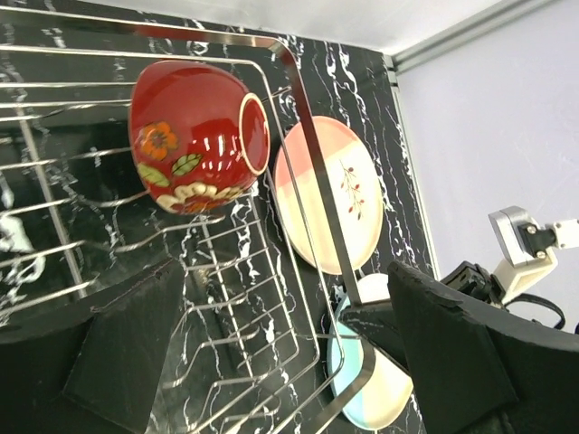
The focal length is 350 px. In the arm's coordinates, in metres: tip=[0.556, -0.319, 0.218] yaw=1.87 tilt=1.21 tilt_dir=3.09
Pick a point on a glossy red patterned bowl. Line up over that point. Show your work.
Glossy red patterned bowl: pixel (200, 133)
Spot straight below the gripper: (125, 277)
Error right in the image: about -0.007 m (measured parallel to the ground, though from here the point appears right of the landing spot)
Error up in the image: about 0.084 m
Image right, in the arm's axes = (cos(yaw), sin(yaw)) = (cos(1.87), sin(1.87)) = (-0.295, 0.956)
Image up, in the arm's axes = (-sin(yaw), cos(yaw)) = (-0.956, -0.295)
Move = error right * image right + error up * image up = -0.007 * (-0.295, 0.956) + 0.084 * (-0.956, -0.295) = (-0.078, -0.031) m
Goal = tip + move = (0.556, -0.319) + (-0.078, -0.031) = (0.478, -0.350) m
Length of the move = sqrt((-0.078)^2 + (-0.031)^2) = 0.084 m
Lined up before moving (within 0.02 m)? 0.084 >= 0.02, so no
